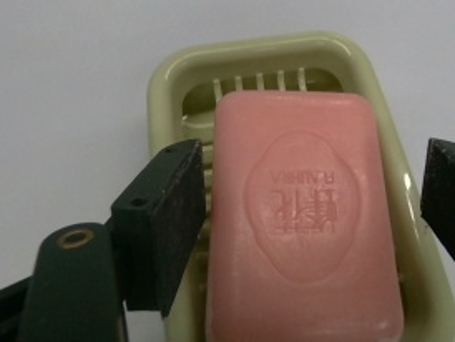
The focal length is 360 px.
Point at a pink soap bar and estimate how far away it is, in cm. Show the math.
Pixel: (303, 276)
Edge pixels: (211, 216), (387, 216)
Size in pixels = 387 - 211 = 176 px
Physical size ≈ 4.3 cm
Distance = focal length * physical size / size in pixels = 360 * 4.3 / 176 = 8.8 cm
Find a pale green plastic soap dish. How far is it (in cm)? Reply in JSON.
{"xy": [316, 62], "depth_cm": 14.4}
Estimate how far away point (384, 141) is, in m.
0.12
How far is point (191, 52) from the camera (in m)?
0.13
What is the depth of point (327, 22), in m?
0.18
